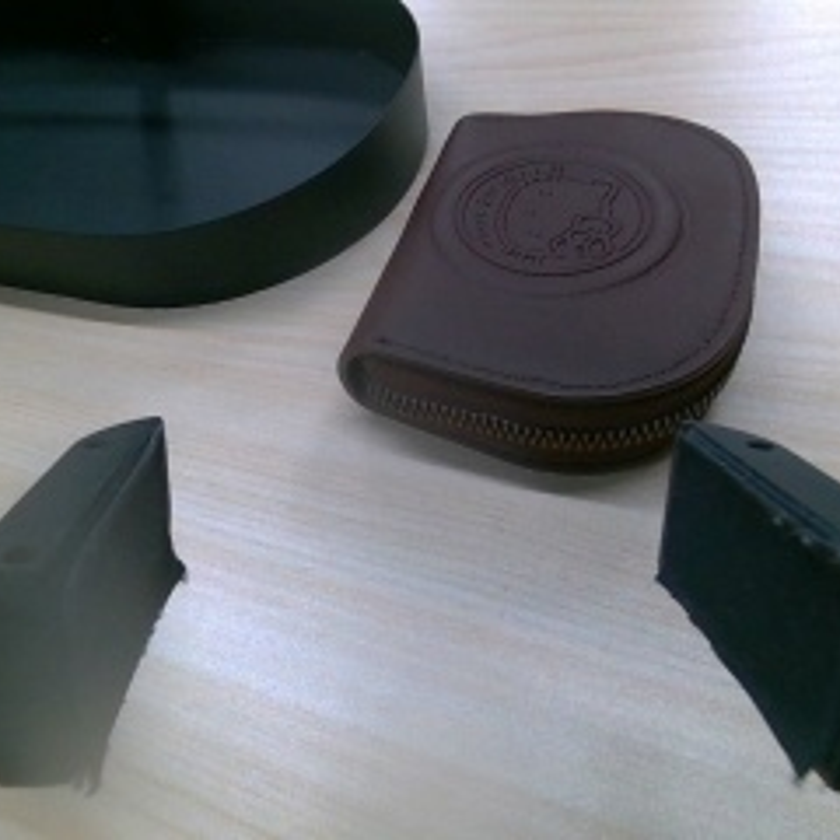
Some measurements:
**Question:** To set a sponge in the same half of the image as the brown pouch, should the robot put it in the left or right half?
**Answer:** right

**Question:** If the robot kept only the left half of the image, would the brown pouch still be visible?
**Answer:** no

